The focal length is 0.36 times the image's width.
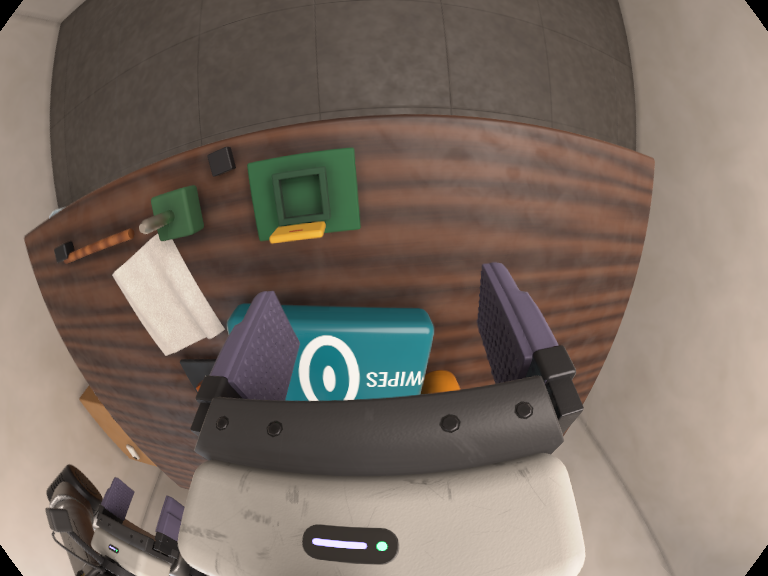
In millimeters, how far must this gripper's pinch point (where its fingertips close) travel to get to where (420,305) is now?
276

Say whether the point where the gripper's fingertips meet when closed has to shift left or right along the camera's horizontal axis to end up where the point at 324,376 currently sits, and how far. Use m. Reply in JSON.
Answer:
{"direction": "left", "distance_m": 0.080}

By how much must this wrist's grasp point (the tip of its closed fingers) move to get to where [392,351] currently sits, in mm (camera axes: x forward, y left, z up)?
(226, -13, -73)

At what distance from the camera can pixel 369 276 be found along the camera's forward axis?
0.372 m

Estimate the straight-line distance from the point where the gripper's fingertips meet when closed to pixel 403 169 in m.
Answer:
0.241

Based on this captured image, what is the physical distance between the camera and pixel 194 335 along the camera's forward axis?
38.4cm

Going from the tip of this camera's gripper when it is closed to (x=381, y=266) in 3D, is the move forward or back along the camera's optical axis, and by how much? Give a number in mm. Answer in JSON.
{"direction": "forward", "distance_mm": 237}

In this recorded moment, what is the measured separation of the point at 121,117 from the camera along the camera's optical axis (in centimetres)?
68.9

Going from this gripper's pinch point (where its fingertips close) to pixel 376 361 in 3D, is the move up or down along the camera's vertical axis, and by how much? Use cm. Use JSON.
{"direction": "down", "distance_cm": 8.8}

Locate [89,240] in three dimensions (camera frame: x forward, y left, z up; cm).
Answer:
(28.3, 51.3, 8.3)

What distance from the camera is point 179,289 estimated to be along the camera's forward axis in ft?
1.100

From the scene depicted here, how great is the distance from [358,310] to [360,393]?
0.411 ft

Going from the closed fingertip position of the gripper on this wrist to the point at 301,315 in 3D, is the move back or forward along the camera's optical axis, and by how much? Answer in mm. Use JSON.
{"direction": "forward", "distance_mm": 214}

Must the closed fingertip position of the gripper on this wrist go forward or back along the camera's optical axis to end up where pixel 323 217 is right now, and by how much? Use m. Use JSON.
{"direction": "forward", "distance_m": 0.175}

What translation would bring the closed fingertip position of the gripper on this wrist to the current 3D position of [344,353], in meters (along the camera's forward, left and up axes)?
(0.219, 0.049, -0.075)

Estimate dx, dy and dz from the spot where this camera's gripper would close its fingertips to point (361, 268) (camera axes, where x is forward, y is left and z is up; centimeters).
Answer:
(23.5, 2.8, 3.6)

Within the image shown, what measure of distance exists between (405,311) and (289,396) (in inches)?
8.44

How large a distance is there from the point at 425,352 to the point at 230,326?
0.261 metres

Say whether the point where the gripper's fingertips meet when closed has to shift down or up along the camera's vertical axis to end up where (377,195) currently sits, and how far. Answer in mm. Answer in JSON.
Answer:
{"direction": "up", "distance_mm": 122}

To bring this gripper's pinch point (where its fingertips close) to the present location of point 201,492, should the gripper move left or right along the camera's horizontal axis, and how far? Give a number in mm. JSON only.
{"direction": "left", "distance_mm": 43}
